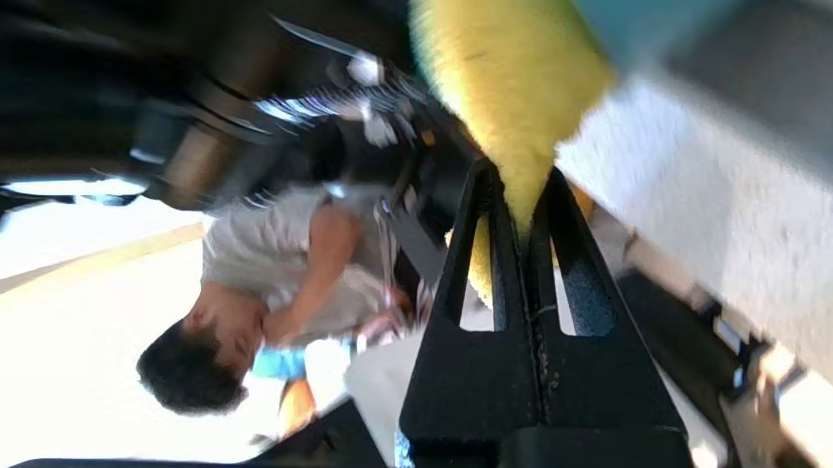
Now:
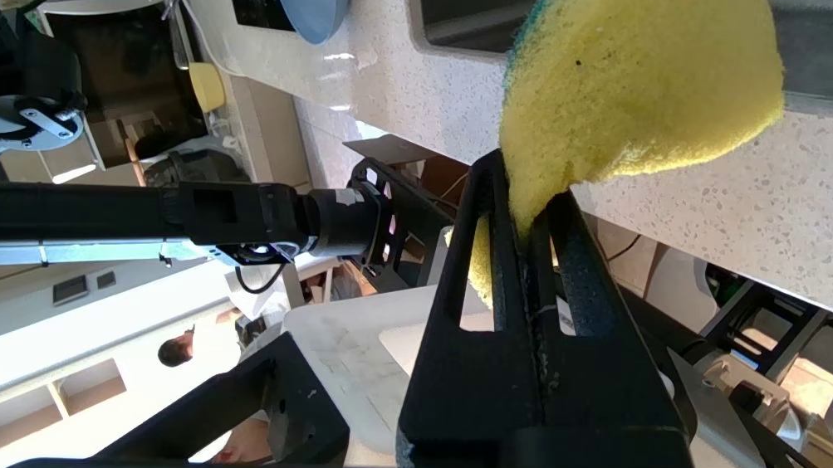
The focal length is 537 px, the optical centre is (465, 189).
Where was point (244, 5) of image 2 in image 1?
out of view
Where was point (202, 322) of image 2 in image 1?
hidden
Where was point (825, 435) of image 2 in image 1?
[771, 401]
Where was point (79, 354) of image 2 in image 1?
hidden
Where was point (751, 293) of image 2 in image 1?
hidden
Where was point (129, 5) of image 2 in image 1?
out of view
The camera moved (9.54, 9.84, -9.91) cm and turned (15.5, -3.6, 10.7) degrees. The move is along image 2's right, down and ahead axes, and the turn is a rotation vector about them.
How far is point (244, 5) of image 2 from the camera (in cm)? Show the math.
Match in image 1: out of view, so can't triangulate
Depth ≈ 91.8 cm
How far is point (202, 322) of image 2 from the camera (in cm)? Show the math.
Match in image 1: hidden, so can't triangulate
Depth ≈ 362.8 cm
